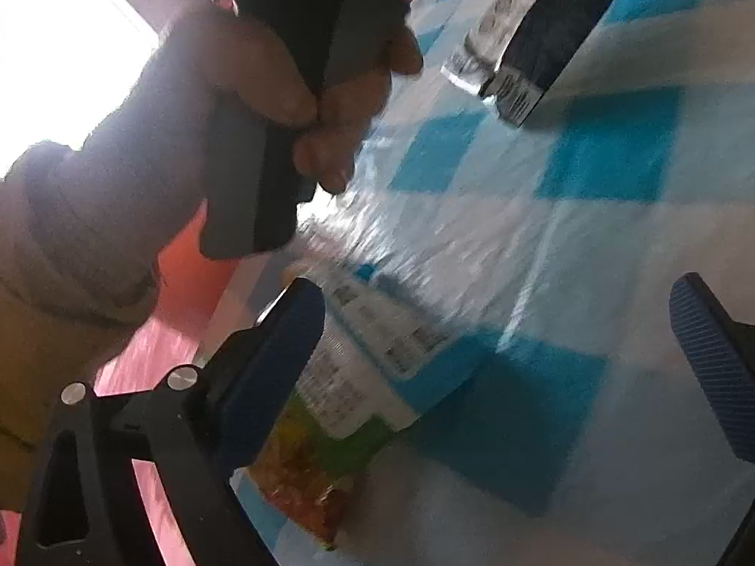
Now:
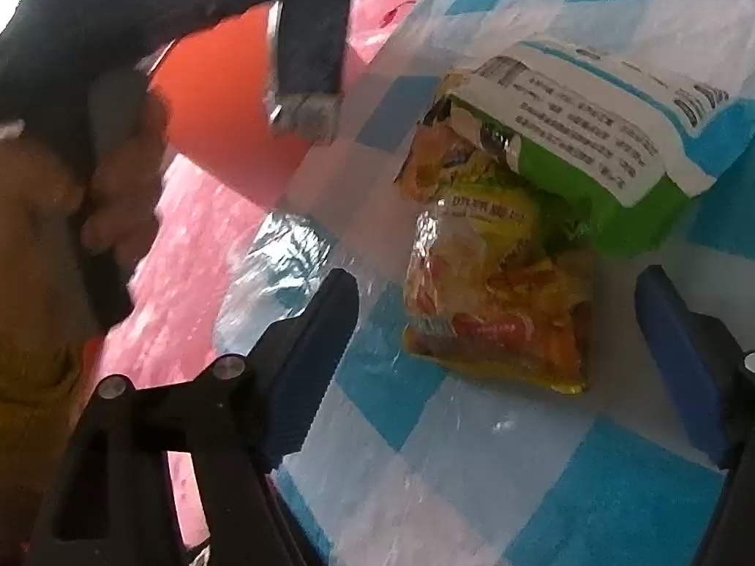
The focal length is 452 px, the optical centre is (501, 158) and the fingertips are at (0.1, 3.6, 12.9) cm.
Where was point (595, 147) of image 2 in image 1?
[321, 392]
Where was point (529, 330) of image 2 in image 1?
[297, 503]
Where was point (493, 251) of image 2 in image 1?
[289, 444]
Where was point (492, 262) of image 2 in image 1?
[289, 451]
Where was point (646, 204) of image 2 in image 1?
[355, 437]
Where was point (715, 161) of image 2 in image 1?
[428, 397]
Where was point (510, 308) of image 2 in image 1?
[291, 487]
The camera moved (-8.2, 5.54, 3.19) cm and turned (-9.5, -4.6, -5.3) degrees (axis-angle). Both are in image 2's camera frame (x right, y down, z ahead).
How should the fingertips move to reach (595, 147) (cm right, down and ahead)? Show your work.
In image 1: (321, 392)
Lens distortion: too large to triangulate
Depth ≈ 11.8 cm
Right of the camera = (x - centre x) · depth / focal length = (595 - 501) · 11.8 / 452 = 2.5 cm
Down from the camera = (y - centre y) · depth / focal length = (147 - 158) · 11.8 / 452 = -0.3 cm
From the fingertips = (right, down, depth) - fingertips = (2.5, -0.3, 11.8) - (0.1, 3.6, 12.9) = (2.4, -3.9, -1.1) cm
Between the fingers? no
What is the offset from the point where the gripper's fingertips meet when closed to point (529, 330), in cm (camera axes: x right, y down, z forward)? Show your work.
In image 1: (297, 503)
Lens distortion: too large to triangulate
Depth ≈ 11.0 cm
Right of the camera ≈ 0.7 cm
Down from the camera ≈ 4.4 cm
From the fingertips = (right, down, depth) - fingertips = (0.7, 4.4, 11.0) - (0.1, 3.6, 12.9) = (0.6, 0.8, -1.9) cm
Between the fingers? yes
